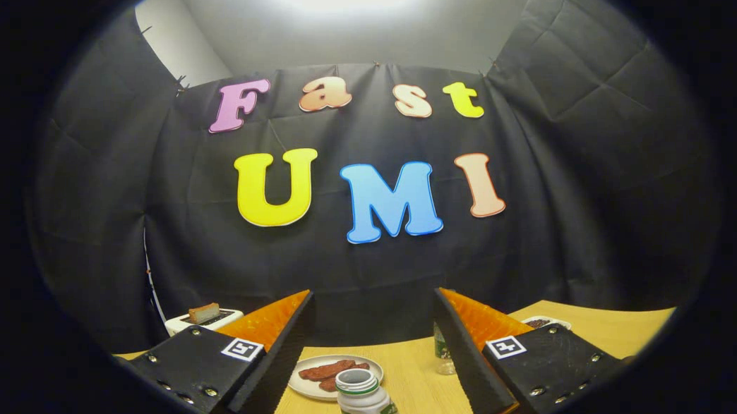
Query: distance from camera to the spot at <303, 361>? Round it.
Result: 35 cm
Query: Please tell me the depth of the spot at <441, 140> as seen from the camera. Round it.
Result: 85 cm
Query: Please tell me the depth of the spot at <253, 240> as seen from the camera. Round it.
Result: 66 cm
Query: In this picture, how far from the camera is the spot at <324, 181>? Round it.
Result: 75 cm
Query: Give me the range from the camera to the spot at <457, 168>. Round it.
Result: 81 cm
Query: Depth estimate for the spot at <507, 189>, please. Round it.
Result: 80 cm
